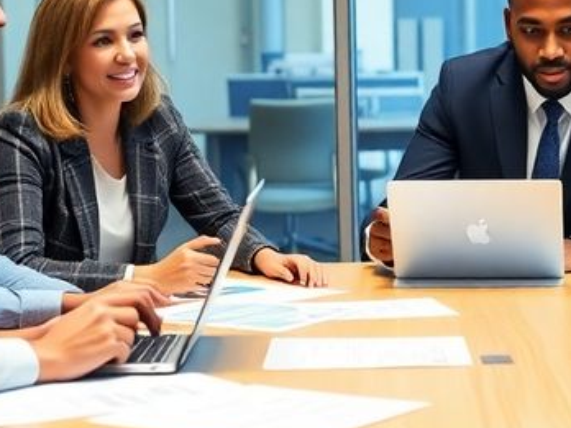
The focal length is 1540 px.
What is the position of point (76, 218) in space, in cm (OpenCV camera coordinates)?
(-44, 1, 334)

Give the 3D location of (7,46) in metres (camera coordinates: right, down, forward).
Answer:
(-1.03, -0.62, 5.91)

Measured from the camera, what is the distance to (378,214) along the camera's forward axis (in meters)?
3.10

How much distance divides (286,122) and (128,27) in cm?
233

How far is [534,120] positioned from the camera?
12.0ft

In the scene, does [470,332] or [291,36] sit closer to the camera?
[470,332]

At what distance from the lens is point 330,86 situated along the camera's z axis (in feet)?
18.8

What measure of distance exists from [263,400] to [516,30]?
83.3 inches

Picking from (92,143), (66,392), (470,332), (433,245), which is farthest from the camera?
(92,143)

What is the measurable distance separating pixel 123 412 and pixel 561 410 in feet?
1.52

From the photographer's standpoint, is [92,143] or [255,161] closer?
[92,143]

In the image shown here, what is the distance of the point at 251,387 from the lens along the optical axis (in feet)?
5.91

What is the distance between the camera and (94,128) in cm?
348

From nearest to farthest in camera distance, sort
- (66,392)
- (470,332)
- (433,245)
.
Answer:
1. (66,392)
2. (470,332)
3. (433,245)

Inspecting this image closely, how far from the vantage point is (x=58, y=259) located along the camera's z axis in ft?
11.0

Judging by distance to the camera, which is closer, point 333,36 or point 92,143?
point 92,143

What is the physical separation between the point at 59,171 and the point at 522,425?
195cm

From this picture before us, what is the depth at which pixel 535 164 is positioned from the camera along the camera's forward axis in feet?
11.8

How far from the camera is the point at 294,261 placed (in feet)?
9.87

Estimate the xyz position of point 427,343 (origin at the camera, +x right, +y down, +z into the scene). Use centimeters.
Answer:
(19, 18, 212)

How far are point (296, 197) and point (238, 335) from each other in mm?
3508

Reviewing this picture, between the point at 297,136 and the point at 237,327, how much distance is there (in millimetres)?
3465

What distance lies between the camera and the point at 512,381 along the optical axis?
5.91ft
